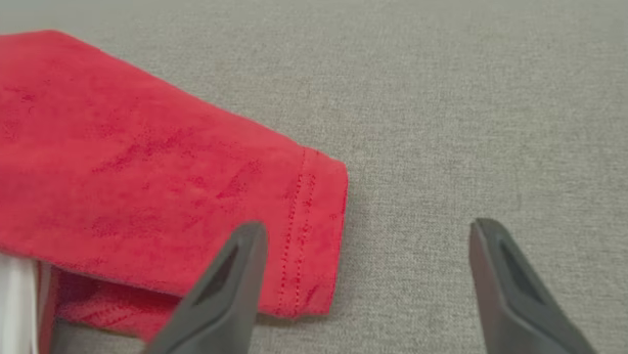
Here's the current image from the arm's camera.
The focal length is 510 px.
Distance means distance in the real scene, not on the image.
- What's the as-the-crow-flies distance from the spot at pixel (356, 77) to the spot at pixel (493, 157)? Round it. Answer in a sentence.
- The vector from the spot at pixel (356, 77) to the spot at pixel (493, 157) has a length of 9 cm.
- Which sits closer to the camera, the spot at pixel (549, 123) or the spot at pixel (34, 332), in this frame? Answer in a sentence.
- From the camera's viewpoint, the closer of the spot at pixel (549, 123) and the spot at pixel (34, 332) is the spot at pixel (34, 332).
- the depth at the spot at pixel (261, 60)? Round it. Answer in a sentence.
- Relative to the camera, the spot at pixel (261, 60) sits at a depth of 30 cm.
- If I'm looking through this camera, how far away is the spot at pixel (230, 336)? Round it. Answer in a sentence.
- From the viewpoint of this photo, the spot at pixel (230, 336) is 8 cm away.
- In this photo, does the spot at pixel (493, 157) lie less than 9 cm from the point the shot was taken from? Yes or no?
- No
- Depth to the spot at pixel (356, 77), please. Round it. Answer in a sentence.
- The spot at pixel (356, 77) is at a depth of 27 cm.
- The spot at pixel (620, 256) closer than 7.9 cm to the lens? Yes or no?
- No
